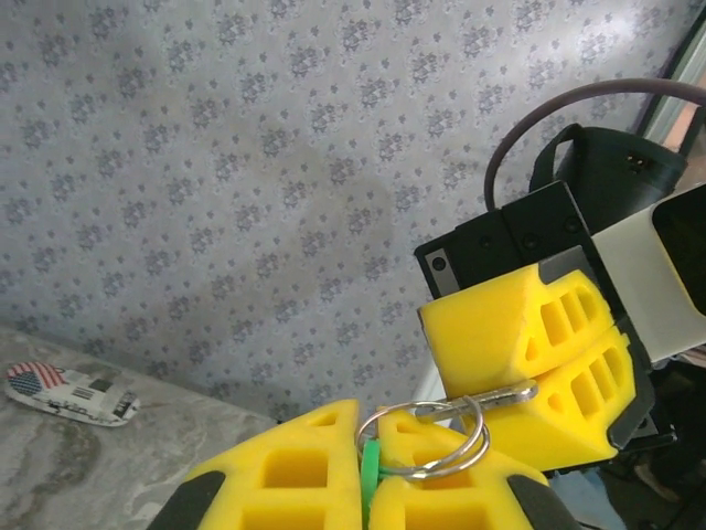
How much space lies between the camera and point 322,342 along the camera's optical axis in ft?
2.559

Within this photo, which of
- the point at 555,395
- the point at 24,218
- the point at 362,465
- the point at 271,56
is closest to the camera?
the point at 362,465

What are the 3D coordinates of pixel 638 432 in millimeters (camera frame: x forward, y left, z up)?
(155, -101, -60)

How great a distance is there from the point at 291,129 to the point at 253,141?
6.5 cm

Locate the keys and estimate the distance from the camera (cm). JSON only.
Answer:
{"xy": [370, 478], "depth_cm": 6.3}

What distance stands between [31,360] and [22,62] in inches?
17.48

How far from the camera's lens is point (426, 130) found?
0.695 meters

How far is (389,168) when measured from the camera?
70.8cm

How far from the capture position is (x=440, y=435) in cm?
7.5

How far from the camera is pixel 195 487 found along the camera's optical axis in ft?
0.198

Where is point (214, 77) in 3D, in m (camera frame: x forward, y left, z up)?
(0.661, 0.221, 0.288)

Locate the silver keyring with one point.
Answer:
(441, 441)

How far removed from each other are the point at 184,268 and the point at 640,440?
27.78 inches

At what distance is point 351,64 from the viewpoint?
2.181ft

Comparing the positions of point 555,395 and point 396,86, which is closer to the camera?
point 555,395

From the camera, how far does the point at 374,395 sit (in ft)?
2.660

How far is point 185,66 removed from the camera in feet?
2.150

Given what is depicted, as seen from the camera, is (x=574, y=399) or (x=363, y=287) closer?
(x=574, y=399)

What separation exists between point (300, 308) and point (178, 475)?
0.316 meters
